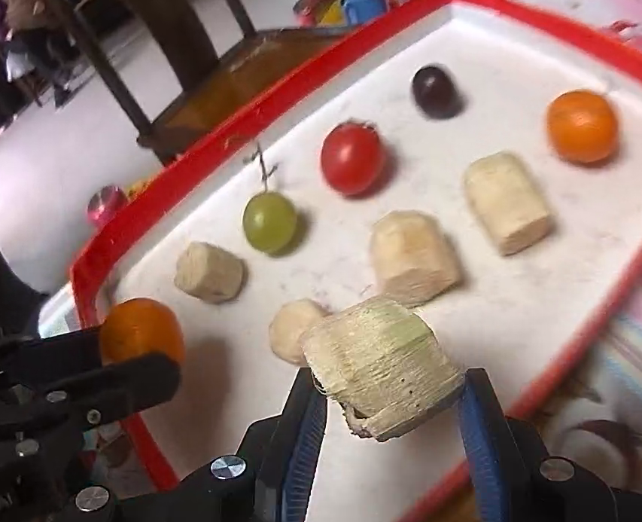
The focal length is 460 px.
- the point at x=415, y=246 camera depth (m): 0.16
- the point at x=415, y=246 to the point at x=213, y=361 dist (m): 0.10
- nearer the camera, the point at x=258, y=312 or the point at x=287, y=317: point at x=287, y=317
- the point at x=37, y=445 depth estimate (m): 0.10
